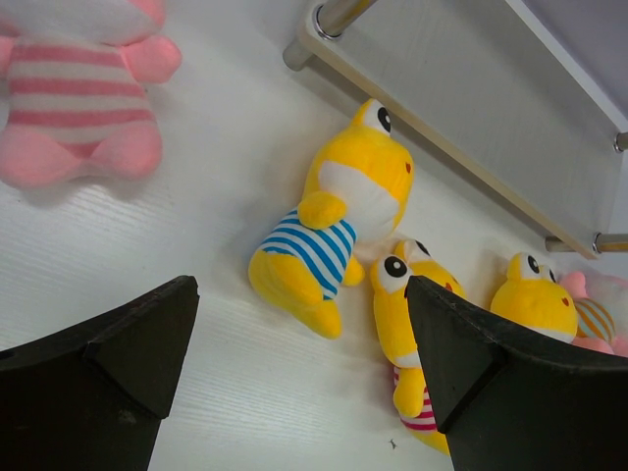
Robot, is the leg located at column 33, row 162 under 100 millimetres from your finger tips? No
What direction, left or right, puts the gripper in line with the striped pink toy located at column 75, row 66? Left
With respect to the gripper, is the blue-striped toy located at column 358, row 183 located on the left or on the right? Right
